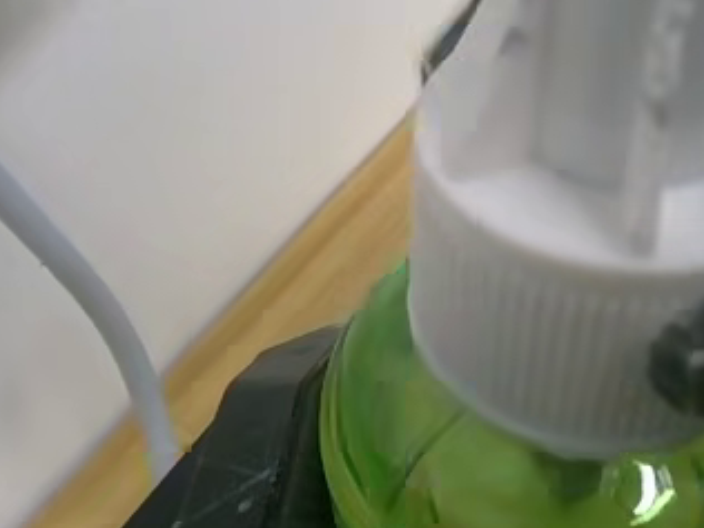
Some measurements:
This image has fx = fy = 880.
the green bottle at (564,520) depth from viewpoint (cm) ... 6
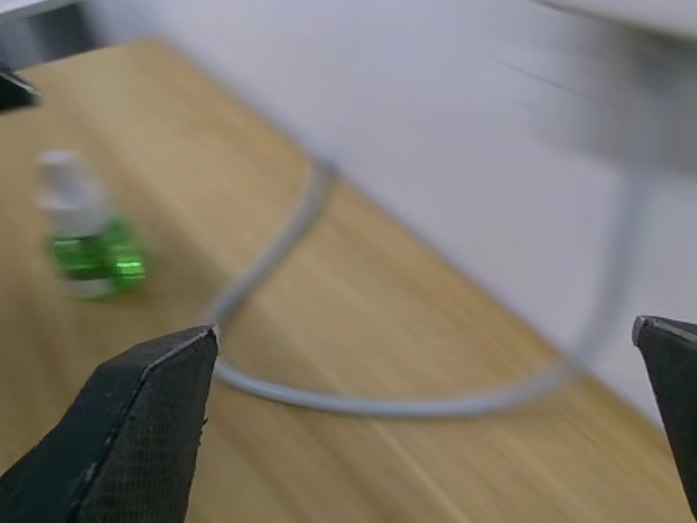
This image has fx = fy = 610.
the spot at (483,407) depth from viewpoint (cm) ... 27
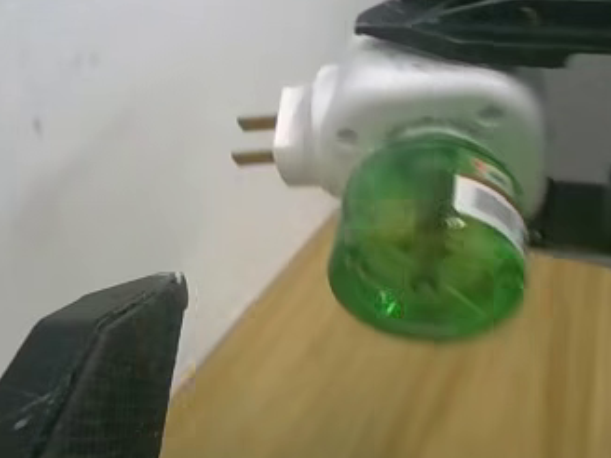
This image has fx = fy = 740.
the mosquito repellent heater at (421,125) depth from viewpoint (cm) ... 15
